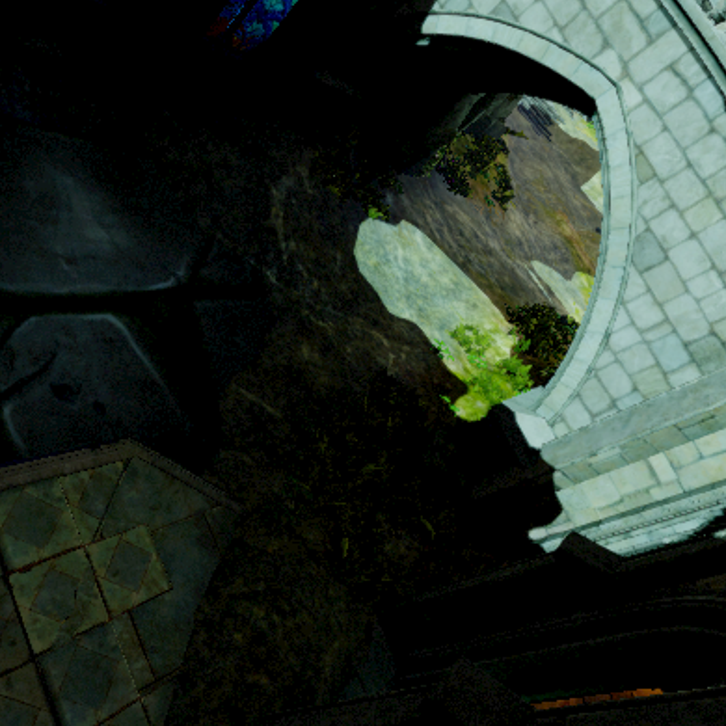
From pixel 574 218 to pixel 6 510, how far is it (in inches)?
1208

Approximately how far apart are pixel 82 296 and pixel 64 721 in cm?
510

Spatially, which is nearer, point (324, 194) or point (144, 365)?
point (144, 365)

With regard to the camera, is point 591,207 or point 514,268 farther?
point 591,207

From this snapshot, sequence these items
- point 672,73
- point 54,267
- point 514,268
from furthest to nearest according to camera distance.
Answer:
point 514,268, point 672,73, point 54,267

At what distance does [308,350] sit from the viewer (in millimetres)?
10756

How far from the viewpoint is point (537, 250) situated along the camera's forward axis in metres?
24.8

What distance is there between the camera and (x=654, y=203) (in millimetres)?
9566

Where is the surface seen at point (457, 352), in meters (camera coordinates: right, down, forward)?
(2.11, -0.21, 14.08)

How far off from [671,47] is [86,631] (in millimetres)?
10788

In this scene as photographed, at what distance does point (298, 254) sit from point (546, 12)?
5711 mm

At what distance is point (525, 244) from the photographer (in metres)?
24.0

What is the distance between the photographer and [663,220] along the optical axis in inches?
375

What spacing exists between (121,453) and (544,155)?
33.3 metres

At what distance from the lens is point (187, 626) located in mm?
6306

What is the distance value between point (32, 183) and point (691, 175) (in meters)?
9.46

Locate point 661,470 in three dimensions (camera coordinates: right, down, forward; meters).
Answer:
(4.53, 1.66, 9.59)

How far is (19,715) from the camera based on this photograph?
4.78 metres

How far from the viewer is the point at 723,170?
29.8ft

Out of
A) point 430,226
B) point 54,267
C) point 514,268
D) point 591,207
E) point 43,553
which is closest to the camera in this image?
point 43,553

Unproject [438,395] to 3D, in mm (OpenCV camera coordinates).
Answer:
(1472, 679, 12247)

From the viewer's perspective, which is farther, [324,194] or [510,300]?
[510,300]

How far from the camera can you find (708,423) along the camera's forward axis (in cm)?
907
